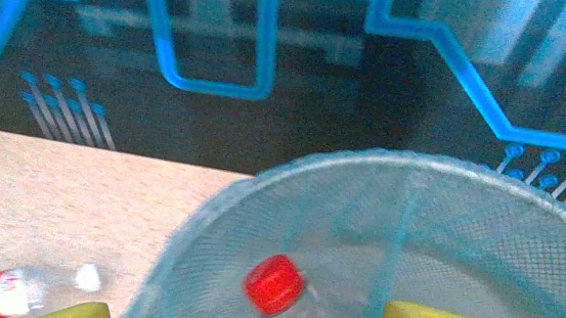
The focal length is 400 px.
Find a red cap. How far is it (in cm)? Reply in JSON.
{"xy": [273, 286], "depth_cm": 20.2}
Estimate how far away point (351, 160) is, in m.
0.231
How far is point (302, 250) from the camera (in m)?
0.278
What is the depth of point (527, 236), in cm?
22.5
